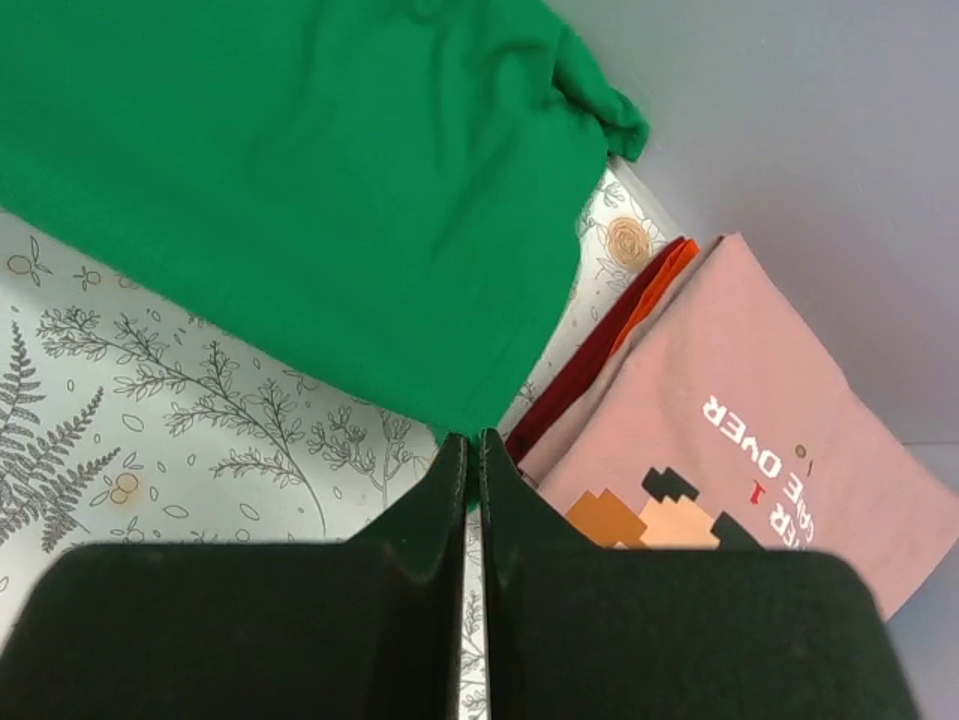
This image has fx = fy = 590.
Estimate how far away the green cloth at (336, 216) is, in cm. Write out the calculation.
Physical size ≈ 28.8 cm
Endpoints: (21, 216), (576, 216)
Size in pixels = 576 − 21 = 555 px
Depth = focal length × physical size / size in pixels = 590 × 28.8 / 555 = 30.6 cm
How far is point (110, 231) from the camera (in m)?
0.253
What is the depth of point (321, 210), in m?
0.306
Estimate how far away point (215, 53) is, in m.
0.293
